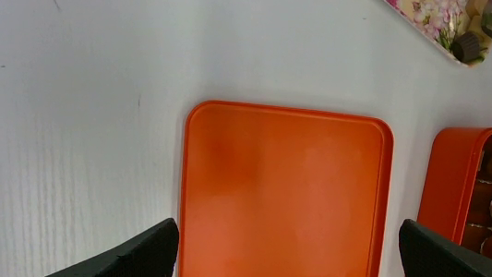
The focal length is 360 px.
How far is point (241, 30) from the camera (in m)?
0.283
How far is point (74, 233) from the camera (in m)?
0.264
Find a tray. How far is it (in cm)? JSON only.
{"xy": [286, 186], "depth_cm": 31.6}
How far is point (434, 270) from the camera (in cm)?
11.5
